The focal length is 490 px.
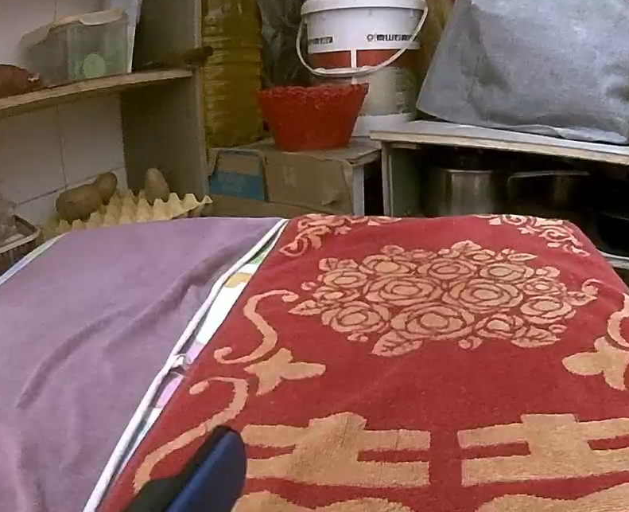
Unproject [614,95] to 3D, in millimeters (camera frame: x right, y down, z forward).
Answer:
(509, -297, 711)

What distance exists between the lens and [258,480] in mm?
216

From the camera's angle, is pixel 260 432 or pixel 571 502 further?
pixel 260 432

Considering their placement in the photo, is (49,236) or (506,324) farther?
(49,236)

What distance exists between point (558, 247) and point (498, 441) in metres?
0.301

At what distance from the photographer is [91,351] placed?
1.153 ft

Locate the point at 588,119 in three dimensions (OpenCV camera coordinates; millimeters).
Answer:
(478, -256, 756)

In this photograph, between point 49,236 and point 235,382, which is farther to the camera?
point 49,236

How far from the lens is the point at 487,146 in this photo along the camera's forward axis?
2.543ft

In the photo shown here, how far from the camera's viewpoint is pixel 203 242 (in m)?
0.543

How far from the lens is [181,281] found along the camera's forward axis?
0.439 m

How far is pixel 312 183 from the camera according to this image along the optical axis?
2.825 feet

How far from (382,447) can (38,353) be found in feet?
0.965

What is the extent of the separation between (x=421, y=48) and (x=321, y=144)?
0.381 metres

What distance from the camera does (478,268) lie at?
422mm

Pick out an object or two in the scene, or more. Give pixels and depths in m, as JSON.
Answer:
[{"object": "red towel", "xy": [440, 381], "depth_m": 0.277}]

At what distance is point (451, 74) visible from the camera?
0.987 meters

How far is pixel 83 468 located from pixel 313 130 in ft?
2.581
